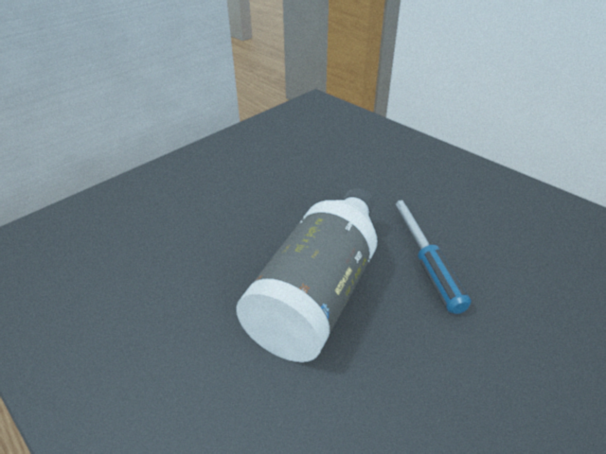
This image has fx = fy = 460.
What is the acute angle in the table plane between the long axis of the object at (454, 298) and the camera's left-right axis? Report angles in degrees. 79°
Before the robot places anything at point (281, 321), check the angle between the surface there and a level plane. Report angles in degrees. 90°
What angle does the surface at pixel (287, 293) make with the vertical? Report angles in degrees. 81°
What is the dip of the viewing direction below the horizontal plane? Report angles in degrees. 41°
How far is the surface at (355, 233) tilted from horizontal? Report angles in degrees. 40°
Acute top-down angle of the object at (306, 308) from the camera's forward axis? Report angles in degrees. 27°
